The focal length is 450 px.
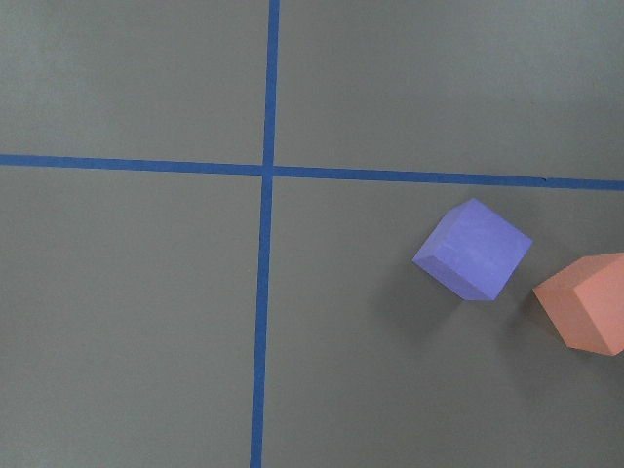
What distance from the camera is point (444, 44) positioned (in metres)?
0.45

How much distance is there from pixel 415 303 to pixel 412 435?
11.5cm

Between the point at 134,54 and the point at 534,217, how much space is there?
0.41 metres

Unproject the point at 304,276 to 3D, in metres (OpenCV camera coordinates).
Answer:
(-0.007, 0.037, 0.408)

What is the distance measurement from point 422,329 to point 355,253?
0.09 meters

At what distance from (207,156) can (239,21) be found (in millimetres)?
137

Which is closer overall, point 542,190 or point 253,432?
point 253,432

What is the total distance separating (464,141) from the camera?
17.10 inches

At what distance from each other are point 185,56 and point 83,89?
0.10 meters

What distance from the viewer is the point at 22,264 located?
15.54 inches

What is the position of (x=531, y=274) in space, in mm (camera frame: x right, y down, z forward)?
(205, 36, 422)

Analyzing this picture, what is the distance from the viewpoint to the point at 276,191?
417mm

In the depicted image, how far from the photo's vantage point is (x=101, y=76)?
0.42m

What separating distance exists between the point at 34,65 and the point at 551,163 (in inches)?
19.57

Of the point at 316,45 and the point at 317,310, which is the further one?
the point at 316,45

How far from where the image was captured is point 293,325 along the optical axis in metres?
0.40

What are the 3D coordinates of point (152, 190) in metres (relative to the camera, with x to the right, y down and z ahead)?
(-0.144, -0.041, 0.410)

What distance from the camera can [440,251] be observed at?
14.10 inches

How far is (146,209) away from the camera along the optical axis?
40.7cm

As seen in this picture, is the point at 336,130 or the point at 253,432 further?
the point at 336,130

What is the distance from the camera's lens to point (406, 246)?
0.42 meters
